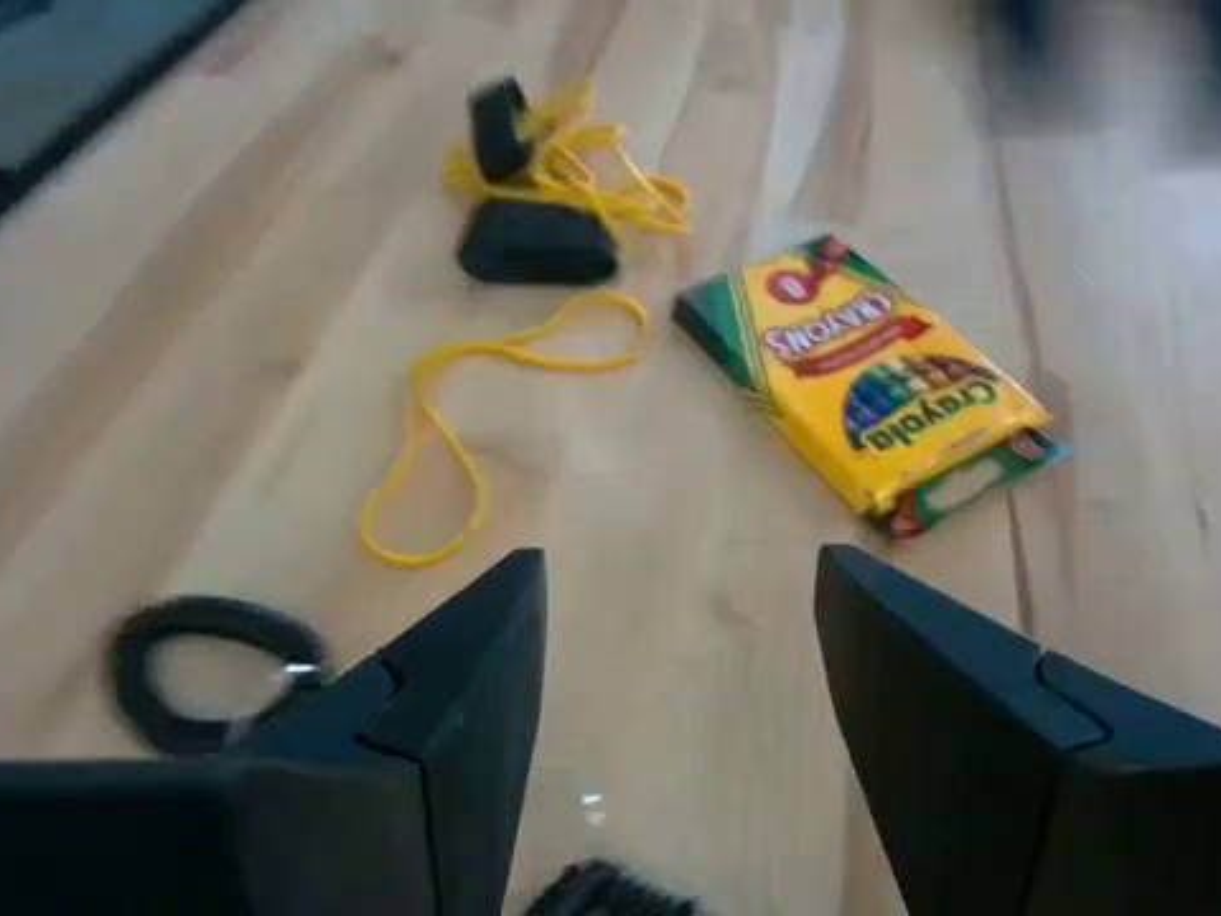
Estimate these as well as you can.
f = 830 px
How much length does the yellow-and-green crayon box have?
about 0.10 m
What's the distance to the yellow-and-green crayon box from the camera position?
about 0.24 m
